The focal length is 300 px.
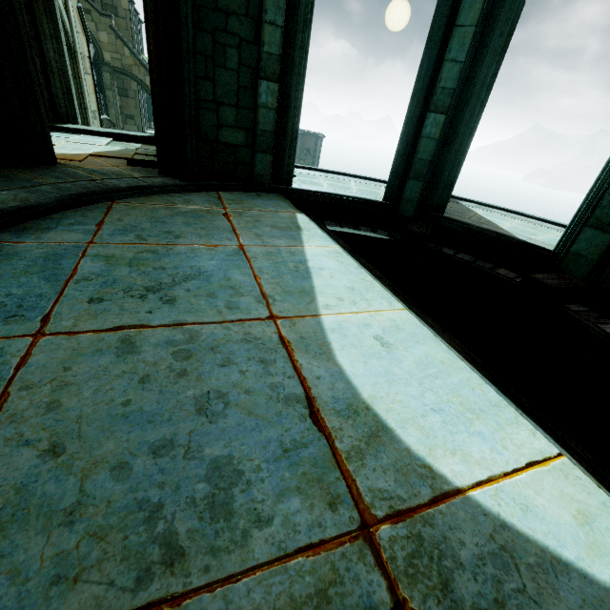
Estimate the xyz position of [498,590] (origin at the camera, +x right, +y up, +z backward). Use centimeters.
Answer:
(77, -114, -122)

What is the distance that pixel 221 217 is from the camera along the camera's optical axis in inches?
184

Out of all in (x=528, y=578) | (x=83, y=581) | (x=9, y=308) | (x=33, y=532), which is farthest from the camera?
(x=9, y=308)

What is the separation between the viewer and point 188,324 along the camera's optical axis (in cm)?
235

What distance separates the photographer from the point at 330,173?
10.1 m

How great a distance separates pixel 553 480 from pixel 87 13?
108ft

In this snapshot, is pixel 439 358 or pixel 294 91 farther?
pixel 294 91

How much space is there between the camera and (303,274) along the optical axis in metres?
3.43

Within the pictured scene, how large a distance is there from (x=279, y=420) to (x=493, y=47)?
7088mm

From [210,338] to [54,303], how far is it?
4.05 feet

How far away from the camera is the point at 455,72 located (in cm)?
540

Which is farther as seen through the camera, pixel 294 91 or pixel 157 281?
pixel 294 91

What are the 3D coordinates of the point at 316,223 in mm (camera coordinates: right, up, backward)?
(226, 1548, -5793)

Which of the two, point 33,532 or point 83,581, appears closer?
point 83,581

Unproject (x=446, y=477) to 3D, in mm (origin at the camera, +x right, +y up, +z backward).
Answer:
(741, -906, -1597)

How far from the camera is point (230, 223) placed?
4504mm

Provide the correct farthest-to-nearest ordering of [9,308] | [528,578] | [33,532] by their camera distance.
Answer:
[9,308] > [528,578] > [33,532]

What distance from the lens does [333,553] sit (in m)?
1.24

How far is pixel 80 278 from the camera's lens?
2.66 m

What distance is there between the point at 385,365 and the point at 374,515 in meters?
1.07

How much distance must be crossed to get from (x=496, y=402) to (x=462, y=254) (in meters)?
5.14

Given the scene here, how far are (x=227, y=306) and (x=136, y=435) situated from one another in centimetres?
129

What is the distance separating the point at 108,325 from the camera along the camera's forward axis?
2.20 metres
